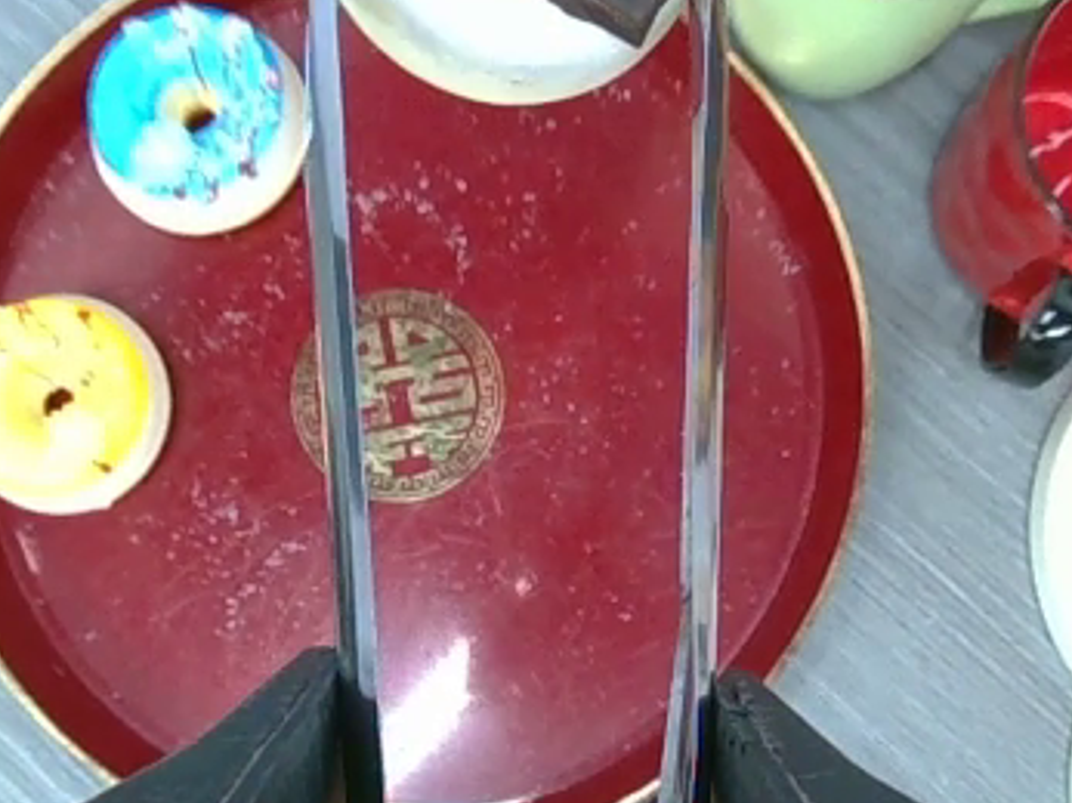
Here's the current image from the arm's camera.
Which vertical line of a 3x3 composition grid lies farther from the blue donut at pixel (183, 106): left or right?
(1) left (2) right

2

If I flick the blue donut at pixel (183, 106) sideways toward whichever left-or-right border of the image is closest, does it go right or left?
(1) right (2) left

2

